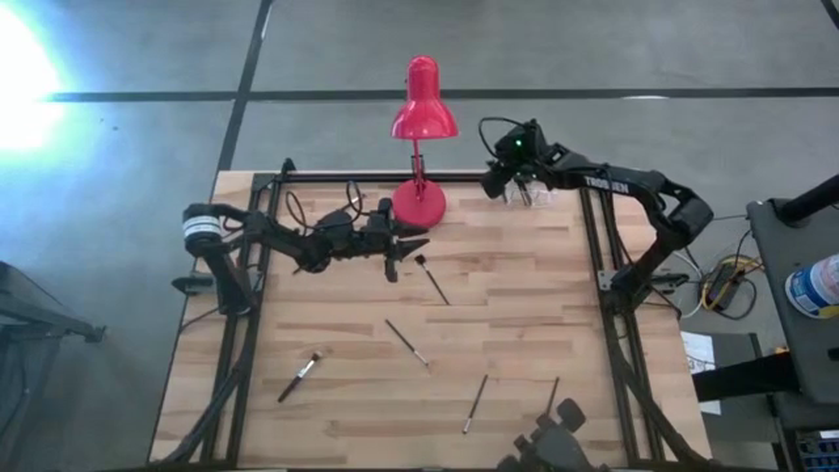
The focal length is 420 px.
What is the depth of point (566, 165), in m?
0.835
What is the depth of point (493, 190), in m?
0.993
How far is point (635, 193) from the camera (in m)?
0.724
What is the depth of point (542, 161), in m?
0.869
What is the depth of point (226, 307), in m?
0.923
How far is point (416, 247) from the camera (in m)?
0.913
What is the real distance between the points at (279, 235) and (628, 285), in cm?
72.7
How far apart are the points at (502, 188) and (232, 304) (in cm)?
67.2
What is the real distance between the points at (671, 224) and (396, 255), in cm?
50.9
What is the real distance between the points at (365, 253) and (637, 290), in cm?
58.7
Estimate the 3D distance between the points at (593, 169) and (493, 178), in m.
0.243
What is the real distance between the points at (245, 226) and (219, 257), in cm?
9.1
